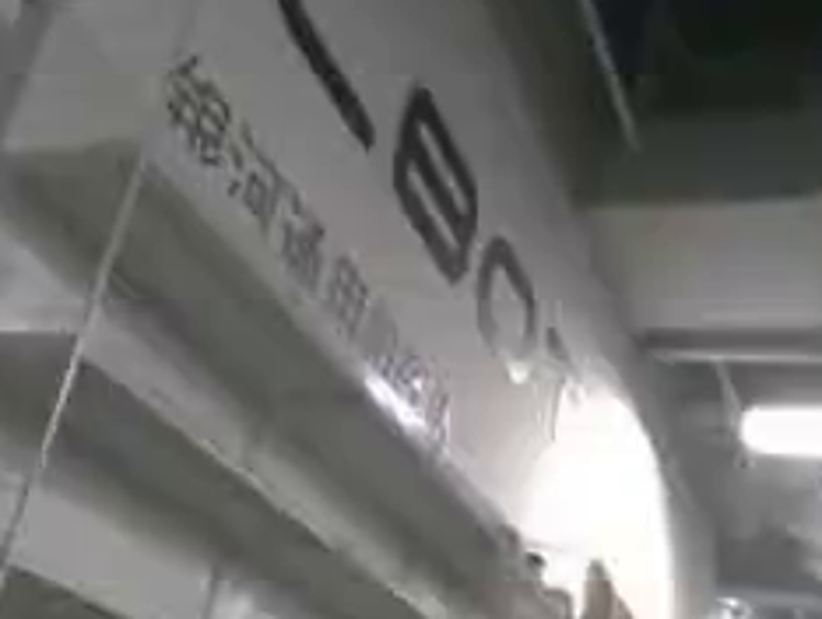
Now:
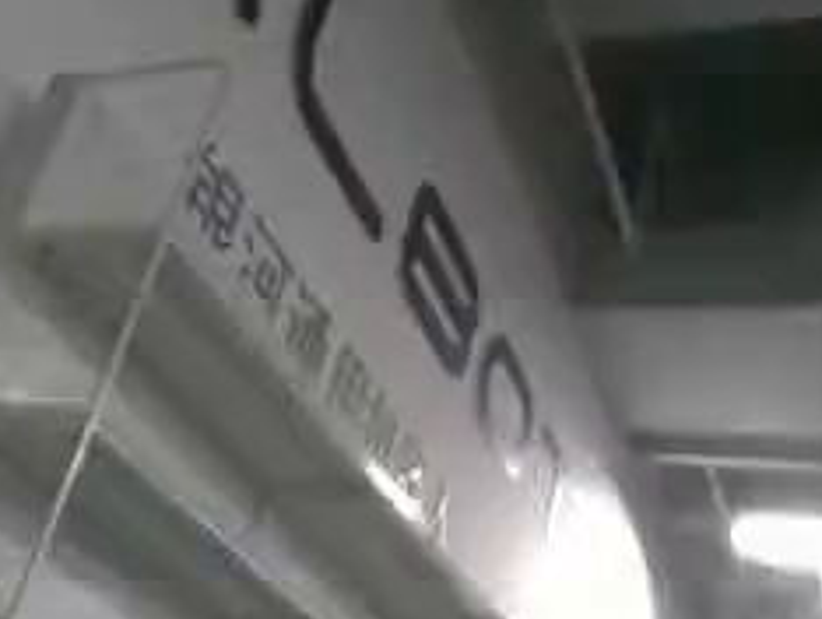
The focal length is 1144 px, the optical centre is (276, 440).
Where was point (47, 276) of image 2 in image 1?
[30, 200]
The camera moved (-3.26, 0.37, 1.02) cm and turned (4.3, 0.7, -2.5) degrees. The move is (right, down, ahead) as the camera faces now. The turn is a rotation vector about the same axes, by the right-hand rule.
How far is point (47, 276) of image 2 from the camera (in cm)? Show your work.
Match in image 1: (30, 200)
Lens distortion: small
Corrected for the turn = (30, 200) rotated by (-4.3, -0.7, 2.5) degrees = (27, 277)
Parallax in x = 27 - 47 = -20 px
Pixels from centre = 27 - 276 = -249 px
Depth = (focal length * move right - pixels from centre * move ahead) / parallax = (1144 * (-3.26) - (-249) * 1.02) / (-20) = (-3729.44 - (-253.98)) / (-20) = -3475.46 / (-20) = 173.8 cm
